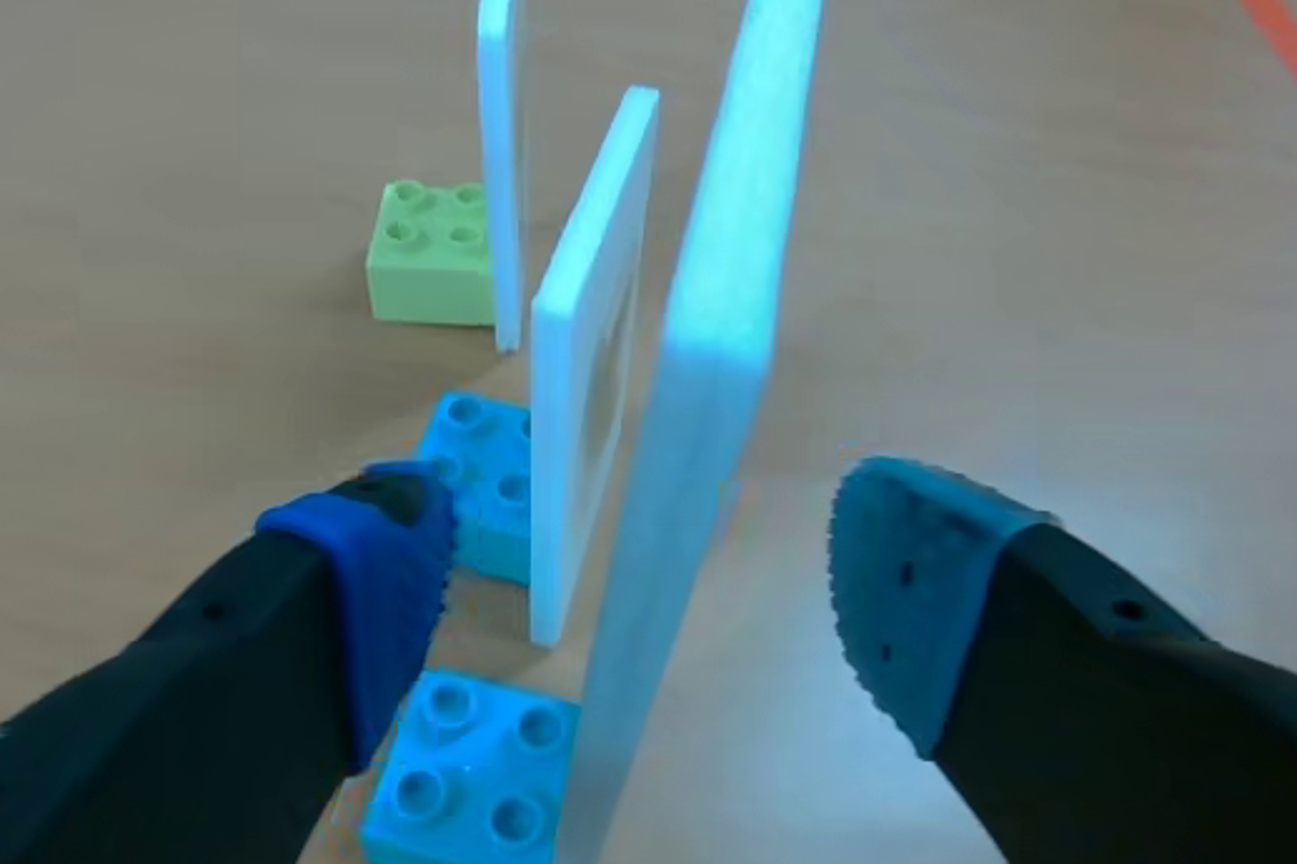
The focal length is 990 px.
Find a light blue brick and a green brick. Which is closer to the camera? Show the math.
Light blue brick: pixel (471, 762), depth ≈ 16.3 cm
Green brick: pixel (429, 256), depth ≈ 24.2 cm
Comparison: 16.3 < 24.2
Closer: light blue brick
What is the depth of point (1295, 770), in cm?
6.9
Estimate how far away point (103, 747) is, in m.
0.071
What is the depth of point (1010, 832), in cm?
10.3
